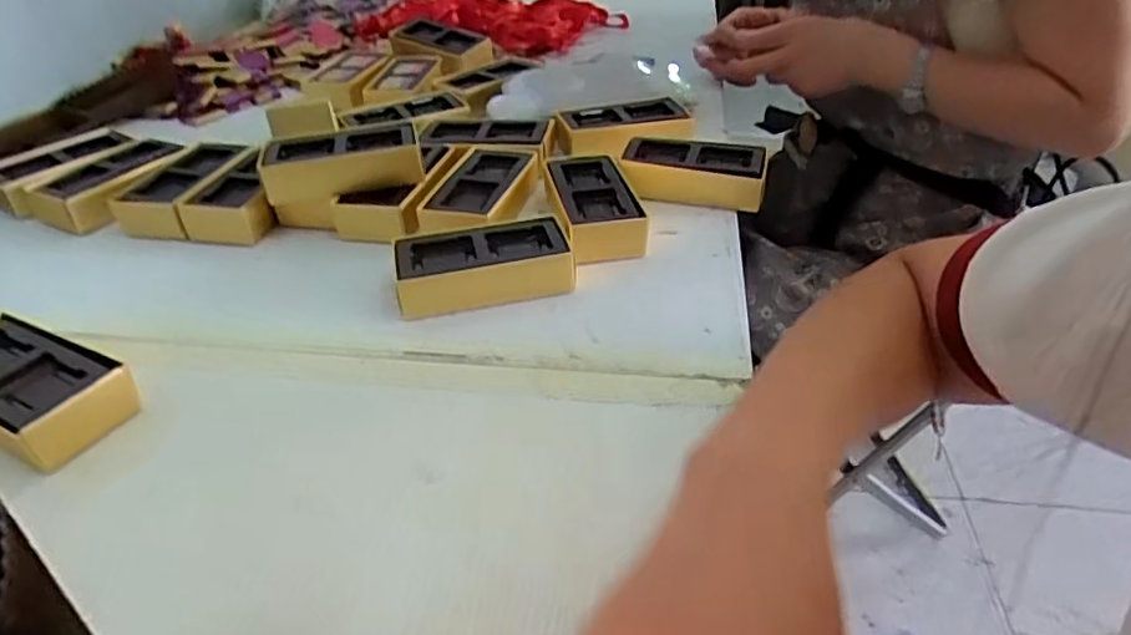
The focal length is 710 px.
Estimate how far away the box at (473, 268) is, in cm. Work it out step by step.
Edges: (395, 281), (571, 251)
Actual size ≈ 12.1 cm
Size in the image = √((571 - 395)² + (281 - 251)²) = 179 px
Depth = focal length × actual size / size in the image = 710 × 12.1 / 179 = 48.0 cm
